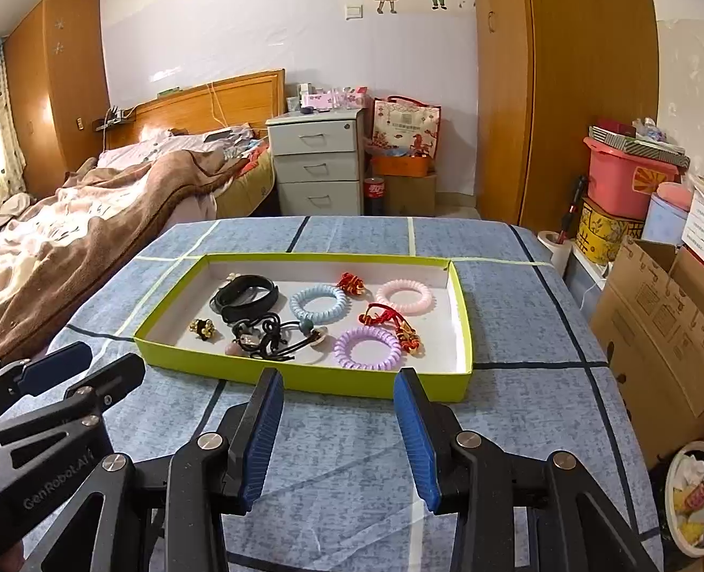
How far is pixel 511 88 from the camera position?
92.5cm

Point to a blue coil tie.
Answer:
[319,303]

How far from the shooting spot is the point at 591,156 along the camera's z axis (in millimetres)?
804

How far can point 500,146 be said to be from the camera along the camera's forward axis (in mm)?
1150

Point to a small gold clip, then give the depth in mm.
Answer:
(203, 329), 277 mm

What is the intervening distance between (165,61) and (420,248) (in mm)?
2203

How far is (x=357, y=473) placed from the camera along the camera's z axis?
0.18 m

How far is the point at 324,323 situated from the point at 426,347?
93mm

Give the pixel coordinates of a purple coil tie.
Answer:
(368, 346)

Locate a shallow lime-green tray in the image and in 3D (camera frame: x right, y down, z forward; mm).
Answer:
(300, 375), at (-36, 62, 222)

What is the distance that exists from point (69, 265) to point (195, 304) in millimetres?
541

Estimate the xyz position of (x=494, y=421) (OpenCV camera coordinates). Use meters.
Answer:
(0.101, 0.094, 0.203)

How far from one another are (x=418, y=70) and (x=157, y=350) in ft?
5.83

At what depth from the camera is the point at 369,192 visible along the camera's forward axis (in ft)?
5.13

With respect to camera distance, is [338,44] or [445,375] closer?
[445,375]

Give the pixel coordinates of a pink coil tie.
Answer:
(403, 296)

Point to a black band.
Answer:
[246, 292]

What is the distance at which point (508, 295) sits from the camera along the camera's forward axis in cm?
32.0

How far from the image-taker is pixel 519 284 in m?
0.33

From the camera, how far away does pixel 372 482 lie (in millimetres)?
176

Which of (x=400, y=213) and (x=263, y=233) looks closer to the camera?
(x=263, y=233)

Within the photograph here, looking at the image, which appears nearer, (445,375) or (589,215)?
(445,375)

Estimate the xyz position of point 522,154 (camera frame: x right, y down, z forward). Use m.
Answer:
(0.563, -0.432, 0.926)
